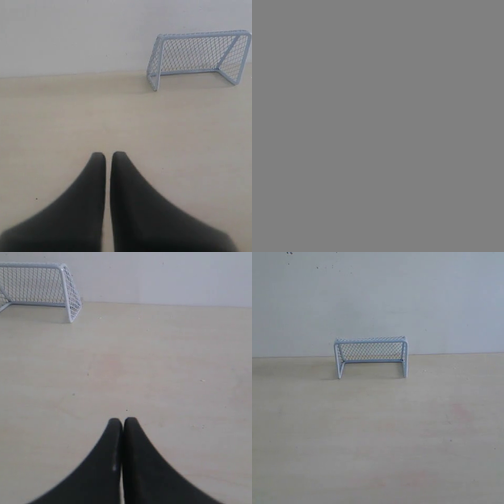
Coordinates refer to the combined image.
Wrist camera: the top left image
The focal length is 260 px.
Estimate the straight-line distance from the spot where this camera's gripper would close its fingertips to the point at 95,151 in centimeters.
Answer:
29.7

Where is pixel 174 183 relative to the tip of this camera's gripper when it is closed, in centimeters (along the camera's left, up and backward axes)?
(-7.3, -5.2, -24.8)

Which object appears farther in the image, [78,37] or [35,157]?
[78,37]

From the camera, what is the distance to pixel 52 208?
0.069 meters

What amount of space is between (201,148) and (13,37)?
1.590ft

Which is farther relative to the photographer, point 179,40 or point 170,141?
point 179,40

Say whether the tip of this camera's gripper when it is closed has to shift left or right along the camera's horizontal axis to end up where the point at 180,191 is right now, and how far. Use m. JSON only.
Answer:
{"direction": "right", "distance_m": 0.079}

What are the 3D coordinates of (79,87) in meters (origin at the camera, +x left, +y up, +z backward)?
(0.112, 0.096, -0.621)

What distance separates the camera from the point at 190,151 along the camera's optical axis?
16.77 inches

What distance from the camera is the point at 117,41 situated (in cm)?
65.1

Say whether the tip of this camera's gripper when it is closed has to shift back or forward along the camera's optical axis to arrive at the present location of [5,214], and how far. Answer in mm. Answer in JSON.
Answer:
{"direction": "forward", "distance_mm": 197}

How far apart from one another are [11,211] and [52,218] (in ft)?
0.981

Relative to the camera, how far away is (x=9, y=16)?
56.1 cm

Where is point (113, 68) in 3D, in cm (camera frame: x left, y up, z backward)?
(3.3, 15.8, -69.4)

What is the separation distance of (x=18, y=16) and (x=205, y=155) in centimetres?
49.3

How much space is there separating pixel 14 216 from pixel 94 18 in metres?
0.469

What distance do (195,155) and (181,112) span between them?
0.429ft

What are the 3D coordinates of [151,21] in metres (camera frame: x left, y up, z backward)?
(-0.063, 0.259, -0.641)

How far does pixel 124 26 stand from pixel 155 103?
8.76 inches

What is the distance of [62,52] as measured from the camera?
63.6cm

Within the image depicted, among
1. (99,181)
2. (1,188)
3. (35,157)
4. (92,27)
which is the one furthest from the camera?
(92,27)

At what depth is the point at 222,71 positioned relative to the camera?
69.7cm

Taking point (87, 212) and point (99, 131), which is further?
point (99, 131)

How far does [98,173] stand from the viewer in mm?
93

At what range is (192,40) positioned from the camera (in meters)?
0.654

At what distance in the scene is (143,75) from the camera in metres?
0.683

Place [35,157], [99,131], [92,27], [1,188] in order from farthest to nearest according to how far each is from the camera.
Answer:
[92,27], [99,131], [35,157], [1,188]
